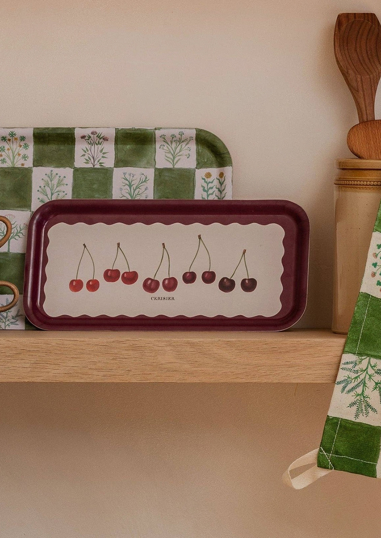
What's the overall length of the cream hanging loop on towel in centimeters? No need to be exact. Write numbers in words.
Five centimetres.

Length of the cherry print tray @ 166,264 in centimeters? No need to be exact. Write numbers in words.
Thirty-three centimetres.

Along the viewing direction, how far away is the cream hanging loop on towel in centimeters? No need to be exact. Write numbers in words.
Eighty-four centimetres.

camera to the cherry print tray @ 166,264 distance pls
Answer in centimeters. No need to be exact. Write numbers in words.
Ninety-two centimetres.

